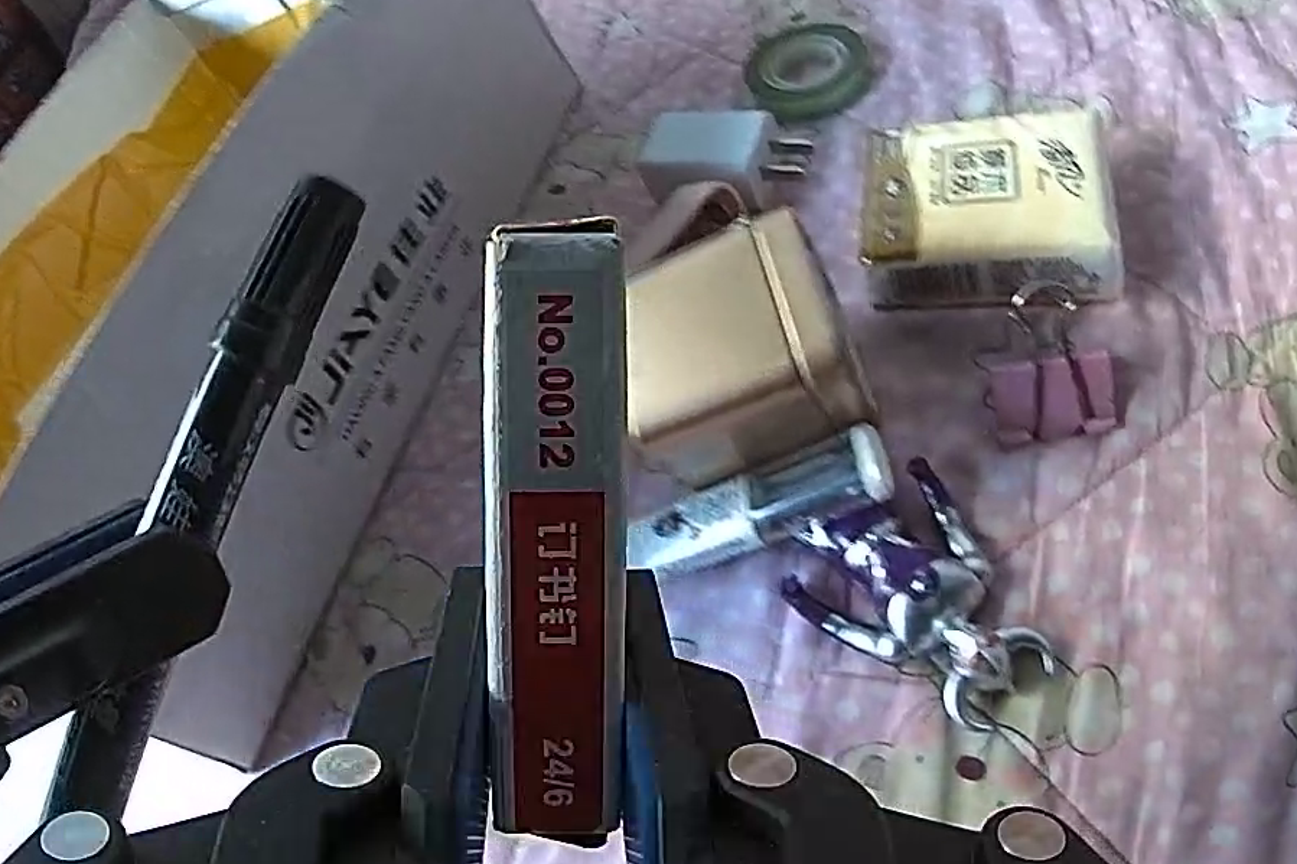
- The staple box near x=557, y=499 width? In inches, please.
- Around 0.6 inches, I'd say.
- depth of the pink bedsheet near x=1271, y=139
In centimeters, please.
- Roughly 20.4 centimeters from the viewpoint.
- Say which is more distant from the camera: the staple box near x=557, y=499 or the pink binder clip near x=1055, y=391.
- The pink binder clip sits farther back.
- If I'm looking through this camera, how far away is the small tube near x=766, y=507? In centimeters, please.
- The depth is 20.9 centimeters.
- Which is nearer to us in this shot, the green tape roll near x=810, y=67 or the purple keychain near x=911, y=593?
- The nearer one is the purple keychain.
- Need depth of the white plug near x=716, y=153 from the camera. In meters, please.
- Approximately 0.288 meters.
